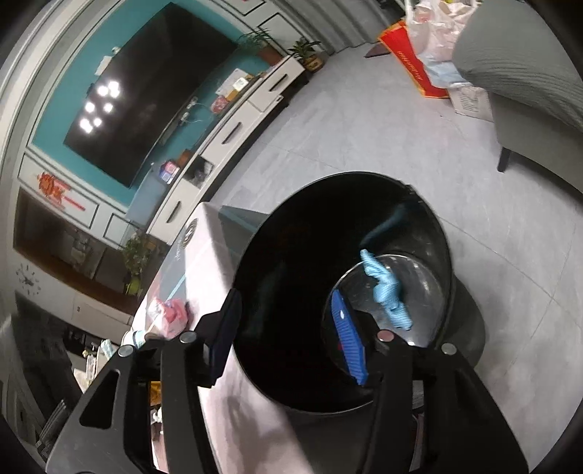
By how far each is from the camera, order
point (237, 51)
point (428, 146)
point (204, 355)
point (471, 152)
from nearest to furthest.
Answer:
point (204, 355) → point (471, 152) → point (428, 146) → point (237, 51)

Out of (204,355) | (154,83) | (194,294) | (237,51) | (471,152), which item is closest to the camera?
(204,355)

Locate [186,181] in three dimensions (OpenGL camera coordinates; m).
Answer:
(-0.859, 0.464, -1.698)

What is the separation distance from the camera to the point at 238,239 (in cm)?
51.1

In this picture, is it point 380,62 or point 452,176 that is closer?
point 452,176

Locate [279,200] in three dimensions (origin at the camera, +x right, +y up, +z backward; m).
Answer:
(-0.047, 0.181, -1.115)

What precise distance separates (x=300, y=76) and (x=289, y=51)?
1.206 feet

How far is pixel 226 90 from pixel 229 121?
1.345 ft

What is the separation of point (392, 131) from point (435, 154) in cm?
25.0

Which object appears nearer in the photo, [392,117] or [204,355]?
[204,355]

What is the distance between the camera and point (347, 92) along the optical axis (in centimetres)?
117.8

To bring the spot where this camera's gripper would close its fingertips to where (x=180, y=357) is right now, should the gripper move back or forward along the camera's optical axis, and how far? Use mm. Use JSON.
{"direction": "back", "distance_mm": 67}

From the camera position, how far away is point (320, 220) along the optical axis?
0.27 m

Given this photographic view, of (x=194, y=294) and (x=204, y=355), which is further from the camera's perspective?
(x=194, y=294)

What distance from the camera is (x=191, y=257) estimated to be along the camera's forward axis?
1.389 feet

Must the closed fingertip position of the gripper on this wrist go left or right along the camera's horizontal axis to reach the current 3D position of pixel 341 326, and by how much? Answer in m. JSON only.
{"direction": "right", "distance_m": 0.023}

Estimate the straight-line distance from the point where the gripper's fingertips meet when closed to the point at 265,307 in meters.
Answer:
0.15

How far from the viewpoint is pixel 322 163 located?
3.298 ft

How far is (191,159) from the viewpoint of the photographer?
163.8cm

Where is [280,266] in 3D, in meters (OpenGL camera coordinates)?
(-0.012, -0.038, -0.282)

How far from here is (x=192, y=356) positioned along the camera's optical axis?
0.07m

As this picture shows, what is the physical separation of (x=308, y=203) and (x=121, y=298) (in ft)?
11.08

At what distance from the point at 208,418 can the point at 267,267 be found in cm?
21.0

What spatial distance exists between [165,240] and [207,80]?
5.004 feet

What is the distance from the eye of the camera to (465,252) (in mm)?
428

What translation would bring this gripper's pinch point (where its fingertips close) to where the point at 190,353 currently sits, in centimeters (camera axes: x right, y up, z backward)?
(-3.7, -0.6, 6.1)

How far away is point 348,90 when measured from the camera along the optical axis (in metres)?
1.19
